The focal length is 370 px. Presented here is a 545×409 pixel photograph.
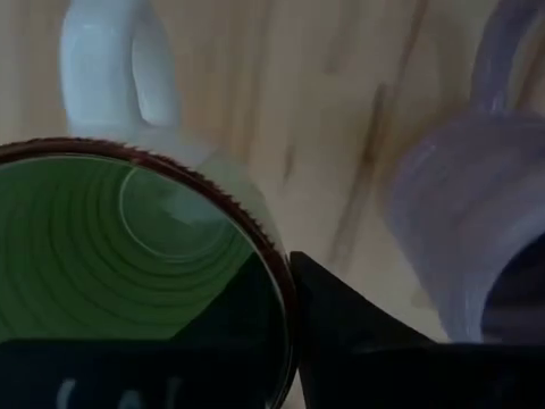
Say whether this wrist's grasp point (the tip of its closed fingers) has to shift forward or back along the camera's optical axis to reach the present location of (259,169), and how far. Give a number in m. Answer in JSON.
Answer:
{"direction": "forward", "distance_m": 0.098}

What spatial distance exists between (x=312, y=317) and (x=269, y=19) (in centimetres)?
15.4

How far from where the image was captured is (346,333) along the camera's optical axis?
0.06m

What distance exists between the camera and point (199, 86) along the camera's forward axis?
0.19 metres

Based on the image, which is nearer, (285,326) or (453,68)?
(285,326)

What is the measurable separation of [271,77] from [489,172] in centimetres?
11.1

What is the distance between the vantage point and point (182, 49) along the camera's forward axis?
0.614 feet

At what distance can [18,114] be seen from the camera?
0.20 meters

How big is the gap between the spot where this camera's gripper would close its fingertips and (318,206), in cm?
10.8

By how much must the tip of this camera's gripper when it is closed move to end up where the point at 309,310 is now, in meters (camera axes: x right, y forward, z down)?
(0.004, -0.031, 0.002)

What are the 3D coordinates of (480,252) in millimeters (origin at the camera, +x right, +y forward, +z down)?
(59, 108, 14)

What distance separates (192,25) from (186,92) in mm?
33

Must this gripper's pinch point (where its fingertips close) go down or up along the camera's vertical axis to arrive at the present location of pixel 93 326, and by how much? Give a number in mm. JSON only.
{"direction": "down", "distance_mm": 23}

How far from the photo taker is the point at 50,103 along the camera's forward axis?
0.663ft

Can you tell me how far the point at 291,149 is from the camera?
20.3 centimetres

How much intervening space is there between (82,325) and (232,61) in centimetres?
14.0

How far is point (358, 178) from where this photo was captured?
20.6 cm

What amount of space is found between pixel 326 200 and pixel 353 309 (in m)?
0.14

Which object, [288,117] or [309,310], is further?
[288,117]

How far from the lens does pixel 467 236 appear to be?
0.381 ft

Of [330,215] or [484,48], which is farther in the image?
[330,215]

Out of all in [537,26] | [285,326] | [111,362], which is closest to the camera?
[111,362]

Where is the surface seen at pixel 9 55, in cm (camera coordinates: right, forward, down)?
(-14.5, 19.3, -8.2)

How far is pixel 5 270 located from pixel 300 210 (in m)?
0.15

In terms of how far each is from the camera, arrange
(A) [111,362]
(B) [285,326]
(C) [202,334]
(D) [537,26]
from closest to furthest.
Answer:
(A) [111,362] < (C) [202,334] < (B) [285,326] < (D) [537,26]

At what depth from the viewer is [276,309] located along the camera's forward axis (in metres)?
0.08

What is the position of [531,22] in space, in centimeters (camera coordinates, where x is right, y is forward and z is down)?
(11.2, 16.5, -7.9)
